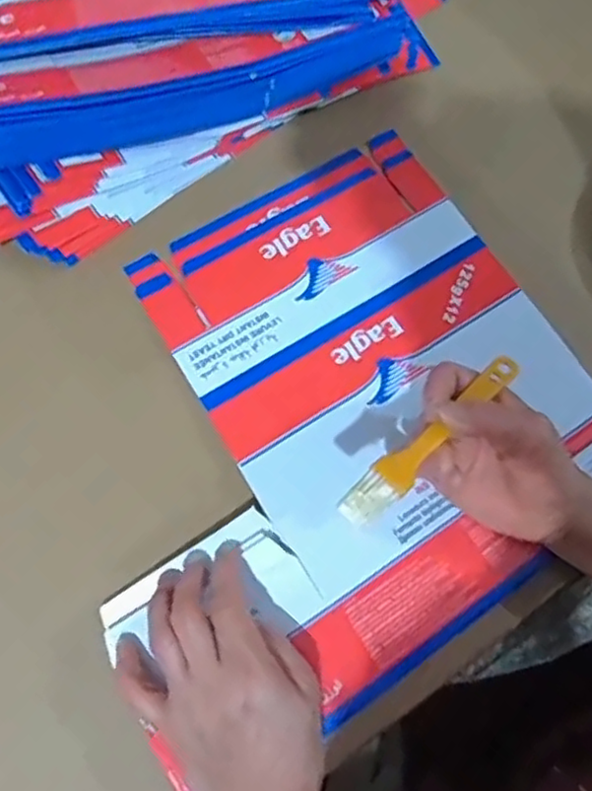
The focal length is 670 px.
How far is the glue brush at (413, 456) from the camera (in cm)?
37.0
